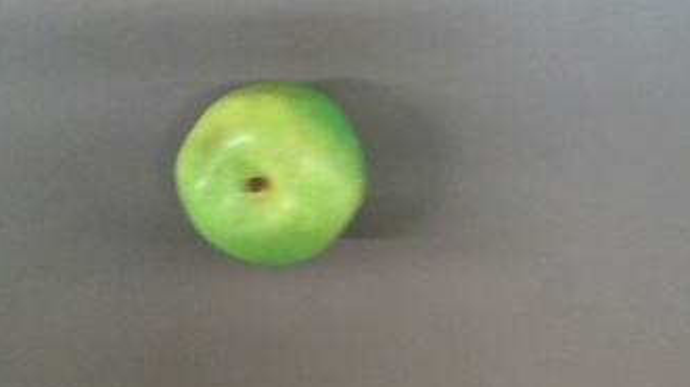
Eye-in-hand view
> Please work out how wide the green apple at (270, 166) is. I need it in centimeters. Round it.
8 cm
